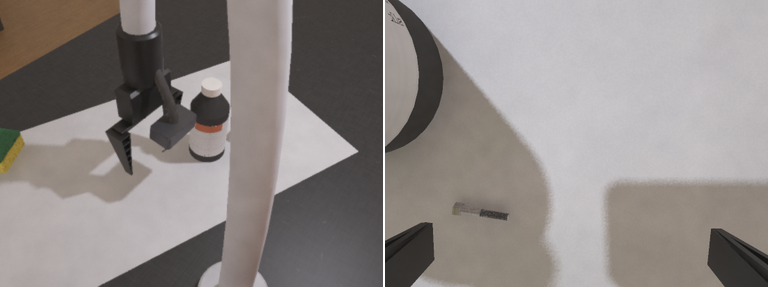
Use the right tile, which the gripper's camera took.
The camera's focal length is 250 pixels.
<question>how should u move the fingers to reach the bolt (side, height, depth)
(in m) Roughly is fine. Format: JSON Positive means right and up and forward.</question>
<answer>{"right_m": -0.04, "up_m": 0.01, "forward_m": 0.01}</answer>
